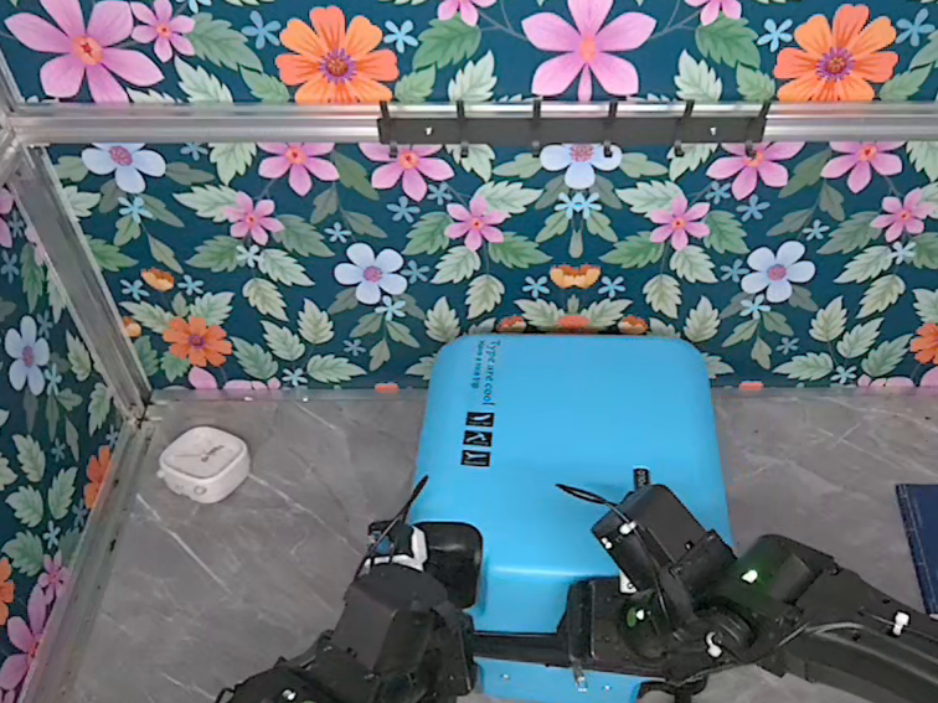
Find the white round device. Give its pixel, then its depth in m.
(205, 464), 1.102 m
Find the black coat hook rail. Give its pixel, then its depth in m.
(537, 130), 0.932 m
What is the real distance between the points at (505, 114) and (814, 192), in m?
0.364
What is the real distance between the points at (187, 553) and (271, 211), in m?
0.409
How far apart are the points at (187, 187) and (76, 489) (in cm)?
40.5
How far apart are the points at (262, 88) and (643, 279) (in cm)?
48.6
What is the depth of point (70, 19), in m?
0.880
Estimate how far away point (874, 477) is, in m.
1.141
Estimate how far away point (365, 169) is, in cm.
100.5
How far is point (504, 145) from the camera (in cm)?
95.7
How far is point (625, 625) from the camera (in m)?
0.721
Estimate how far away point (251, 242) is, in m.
1.076
